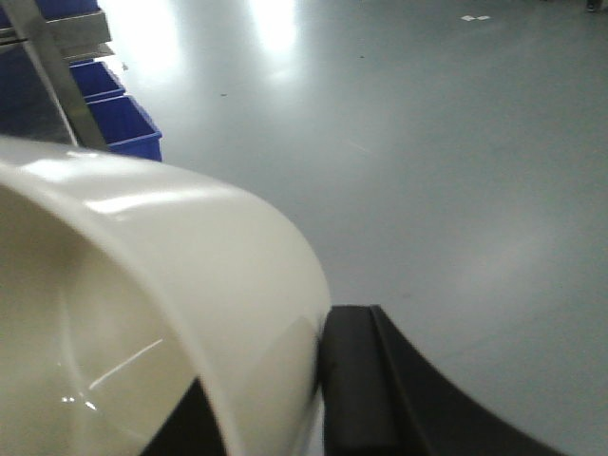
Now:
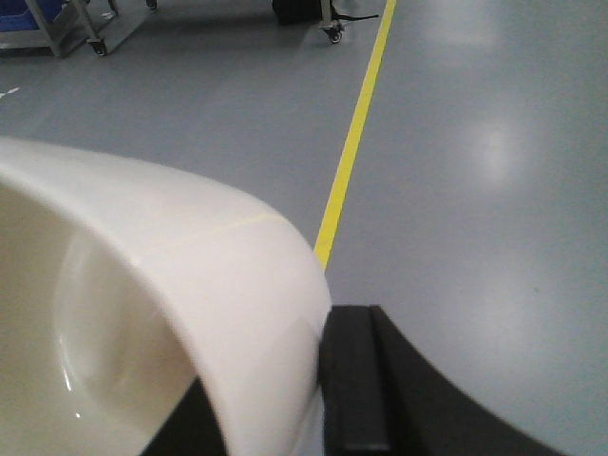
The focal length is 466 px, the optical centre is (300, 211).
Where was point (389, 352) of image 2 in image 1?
on the gripper
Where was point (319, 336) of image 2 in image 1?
moved
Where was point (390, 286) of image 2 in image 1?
[506, 238]
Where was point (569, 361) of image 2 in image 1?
out of view
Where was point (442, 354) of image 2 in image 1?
[549, 303]
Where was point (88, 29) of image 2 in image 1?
out of view
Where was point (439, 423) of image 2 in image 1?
on the gripper
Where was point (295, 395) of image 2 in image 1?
moved
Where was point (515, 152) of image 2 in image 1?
out of view
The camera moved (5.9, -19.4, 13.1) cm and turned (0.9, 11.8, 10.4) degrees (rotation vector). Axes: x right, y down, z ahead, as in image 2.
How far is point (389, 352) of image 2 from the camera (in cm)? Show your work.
Same point in image 1: it moves with the camera, so can't triangulate
Estimated depth ≈ 9.4 cm
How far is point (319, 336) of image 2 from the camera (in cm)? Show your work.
Same point in image 1: it moved, so can't triangulate
Estimated depth ≈ 11.3 cm
